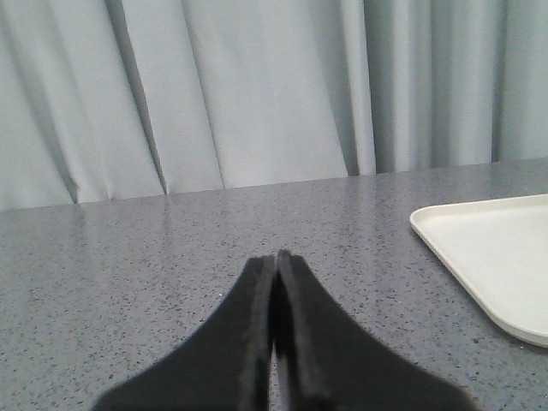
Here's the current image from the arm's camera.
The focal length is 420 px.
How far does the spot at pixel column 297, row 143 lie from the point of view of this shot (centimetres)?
around 62.6 cm
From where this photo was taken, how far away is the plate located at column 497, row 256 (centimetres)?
around 34.8 cm
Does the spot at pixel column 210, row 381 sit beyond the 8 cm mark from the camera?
no
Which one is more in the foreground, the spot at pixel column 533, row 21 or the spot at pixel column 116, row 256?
the spot at pixel column 116, row 256
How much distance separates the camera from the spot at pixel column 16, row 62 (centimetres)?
around 59.5 cm
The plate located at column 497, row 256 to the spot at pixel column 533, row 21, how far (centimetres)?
around 42.8 cm
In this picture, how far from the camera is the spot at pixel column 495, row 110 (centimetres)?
around 64.3 cm
